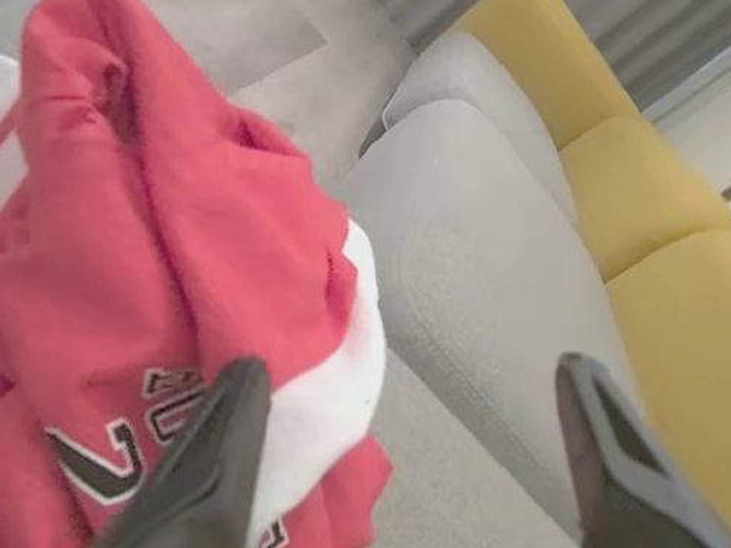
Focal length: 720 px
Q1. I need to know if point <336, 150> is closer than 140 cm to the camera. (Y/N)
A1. N.

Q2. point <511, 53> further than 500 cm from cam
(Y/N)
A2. N.

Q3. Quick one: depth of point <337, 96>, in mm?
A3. 2041 mm.

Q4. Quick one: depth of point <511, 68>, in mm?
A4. 2745 mm.

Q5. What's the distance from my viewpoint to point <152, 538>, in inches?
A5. 3.1 in.

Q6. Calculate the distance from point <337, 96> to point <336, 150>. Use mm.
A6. 335 mm.

